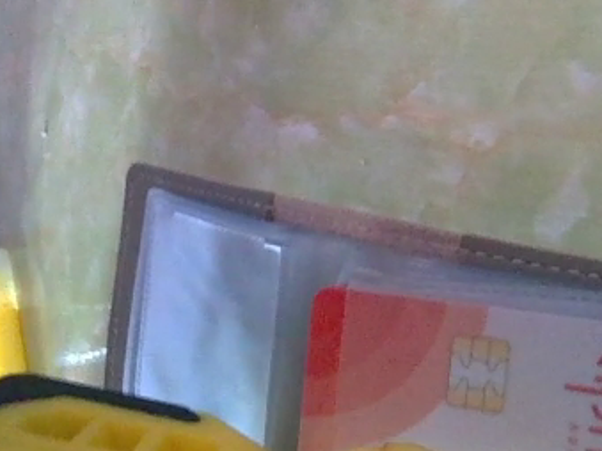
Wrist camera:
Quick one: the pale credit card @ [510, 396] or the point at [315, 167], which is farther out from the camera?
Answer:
point at [315, 167]
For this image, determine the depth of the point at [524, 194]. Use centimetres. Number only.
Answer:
12.9
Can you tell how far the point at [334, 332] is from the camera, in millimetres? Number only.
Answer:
112
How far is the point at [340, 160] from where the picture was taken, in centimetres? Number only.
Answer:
17.3
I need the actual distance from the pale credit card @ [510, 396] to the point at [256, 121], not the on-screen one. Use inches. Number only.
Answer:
4.8
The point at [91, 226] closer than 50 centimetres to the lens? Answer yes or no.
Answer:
yes
